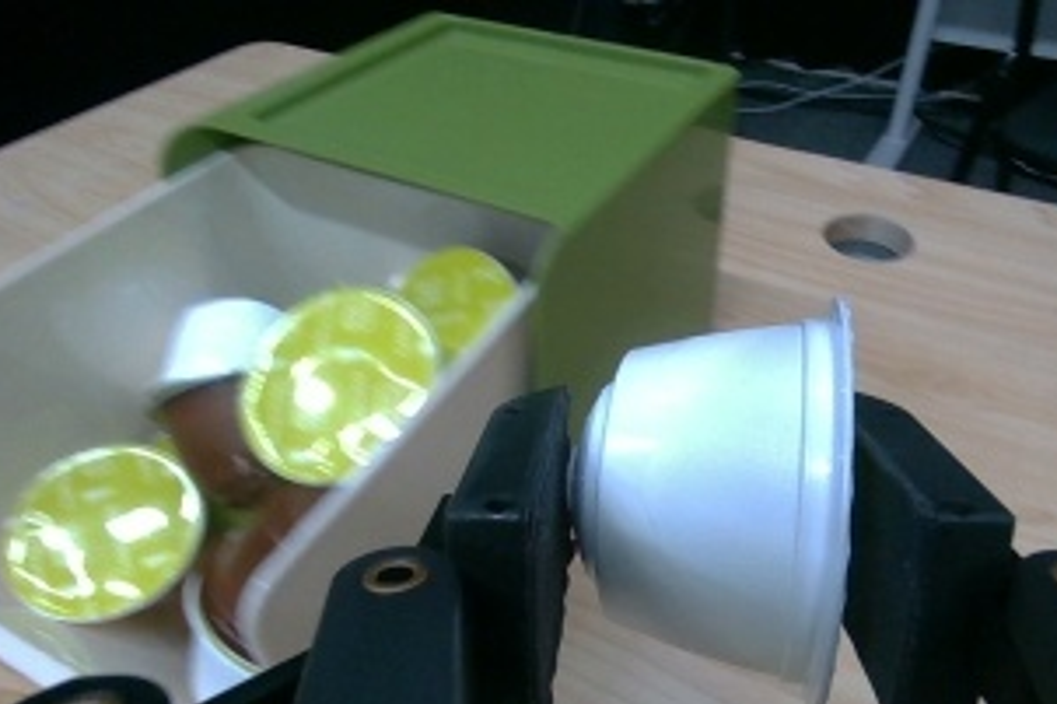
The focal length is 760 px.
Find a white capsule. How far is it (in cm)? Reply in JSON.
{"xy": [719, 499], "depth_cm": 8.5}
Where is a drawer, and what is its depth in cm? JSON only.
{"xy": [8, 369], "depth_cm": 21.1}
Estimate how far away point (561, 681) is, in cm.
24.3
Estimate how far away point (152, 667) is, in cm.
22.1
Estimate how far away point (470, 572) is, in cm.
7.4
